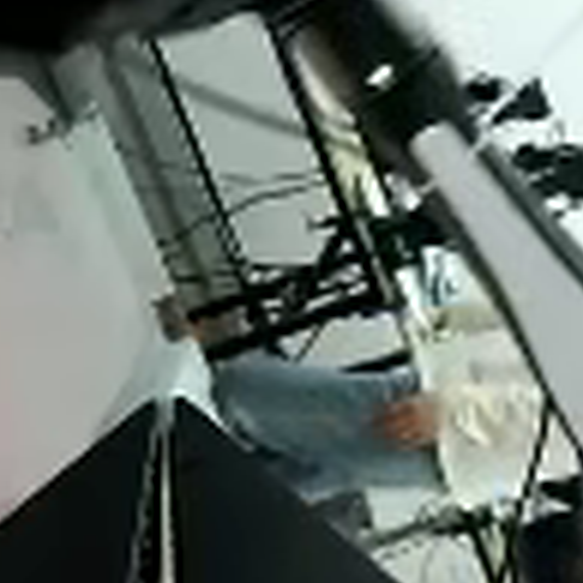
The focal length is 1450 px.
What's the length of the vector from the surface at (375, 399) to the surface at (411, 447) (feet)? Answer: 0.3 ft.
Depth difference? the surface at (333, 261) vs. the surface at (411, 447). Answer in feet. Answer: 1.5 ft.
Distance of the surface at (381, 195) from the lens (feet)? Answer: 9.9 ft.
does the surface at (81, 339) exceed 1 ft in distance from the camera
Yes or no? Answer: Yes.
What's the z-distance of the surface at (375, 399) from the camera (feet)? Answer: 8.3 ft.
